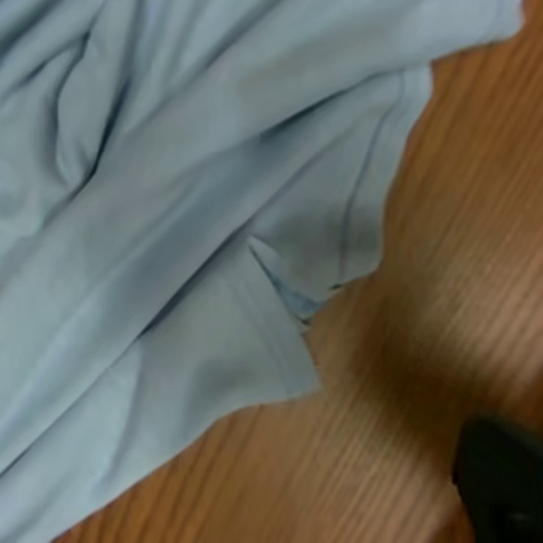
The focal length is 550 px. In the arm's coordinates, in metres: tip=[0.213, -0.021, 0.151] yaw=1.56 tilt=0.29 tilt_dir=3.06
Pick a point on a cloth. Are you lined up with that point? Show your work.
Cloth: pixel (31, 166)
Where the gripper would land: (195, 264)
Error right in the picture ≈ -0.074 m
Error up in the picture ≈ 0.045 m
Picture right, in the arm's axes = (cos(yaw), sin(yaw)) = (cos(1.56), sin(1.56)) = (0.011, 1.000)
Picture up, in the arm's axes = (-sin(yaw), cos(yaw)) = (-1.000, 0.011)
Move = error right × picture right + error up × picture up = -0.074 × (0.011, 1.000) + 0.045 × (-1.000, 0.011) = (-0.046, -0.074) m
Goal = tip + move = (0.213, -0.021) + (-0.046, -0.074) = (0.167, -0.095) m
Distance to move = √((-0.046)² + (-0.074)²) = 0.087 m
Lined up (within 0.02 m)? 0.087 ≥ 0.02, so no
